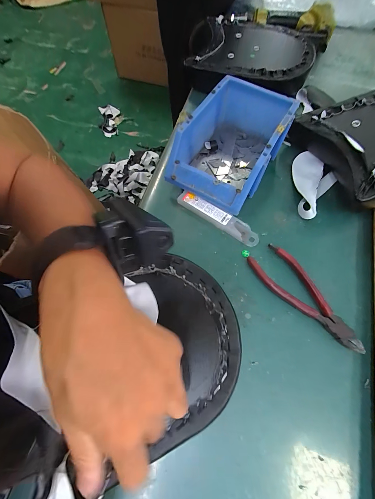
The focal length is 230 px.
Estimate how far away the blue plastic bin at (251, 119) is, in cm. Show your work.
Endpoints: (255, 85), (197, 196)
Physical size: about 18.5 cm
Apparent size = sqrt((255 - 197)^2 + (196 - 85)^2) = 125 px
Depth = focal length * physical size / apparent size = 230 * 18.5 / 125 = 34.0 cm
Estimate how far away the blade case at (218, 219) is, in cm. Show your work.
Endpoints: (180, 194), (258, 242)
Physical size: about 13.0 cm
Apparent size = sqrt((258 - 180)^2 + (242 - 194)^2) = 92 px
Depth = focal length * physical size / apparent size = 230 * 13.0 / 92 = 32.5 cm
